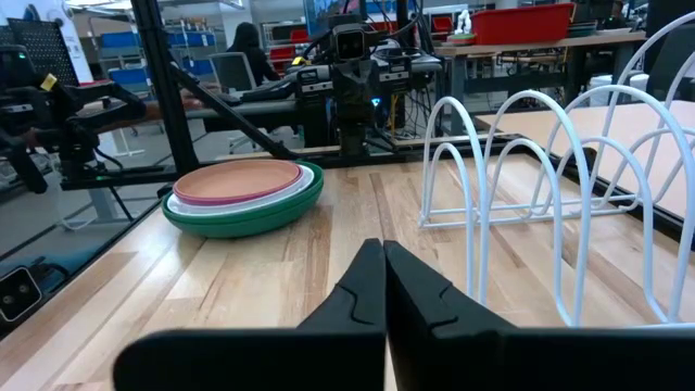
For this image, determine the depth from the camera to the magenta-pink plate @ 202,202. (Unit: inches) Approximately 19.0 inches
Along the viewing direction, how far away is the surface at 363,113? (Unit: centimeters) Approximately 72.3 centimeters
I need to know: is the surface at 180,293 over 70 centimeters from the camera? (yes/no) No
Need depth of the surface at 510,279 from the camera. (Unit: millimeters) Approximately 357 millimeters
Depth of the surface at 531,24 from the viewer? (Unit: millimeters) Approximately 2614 millimeters
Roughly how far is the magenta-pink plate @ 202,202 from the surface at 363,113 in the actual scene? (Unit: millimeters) Approximately 377 millimeters
